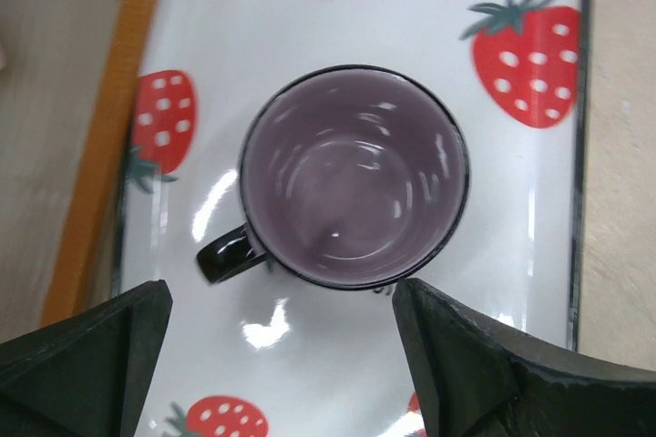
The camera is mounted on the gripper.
The distance from the gripper fingertips to the tray at (541, 228) is what, in metres? Number only.
0.162
